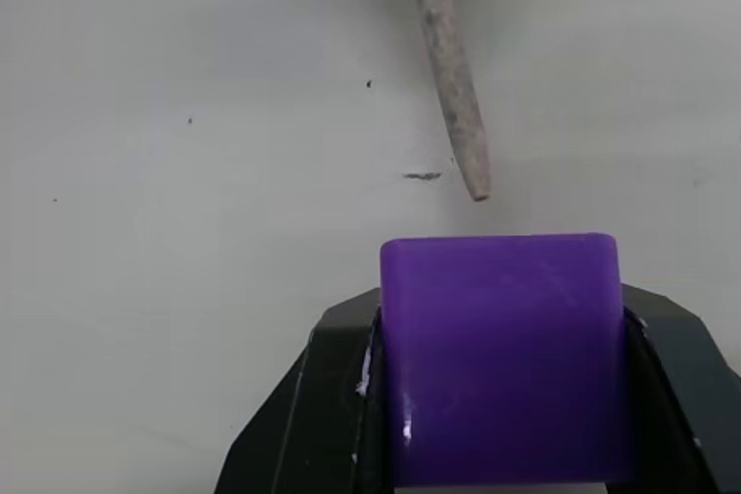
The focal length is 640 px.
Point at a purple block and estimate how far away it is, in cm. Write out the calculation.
Position in the image: (501, 325)
Edge pixels: (502, 238), (509, 483)
Size in pixels = sqrt((509 - 502)^2 + (483 - 238)^2) = 245 px
Real size ≈ 2.8 cm
Distance from the camera = focal length * real size / size in pixels = 640 * 2.8 / 245 = 7.3 cm
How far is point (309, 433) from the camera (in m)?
0.064
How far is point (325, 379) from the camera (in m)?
0.070
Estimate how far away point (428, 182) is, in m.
0.109
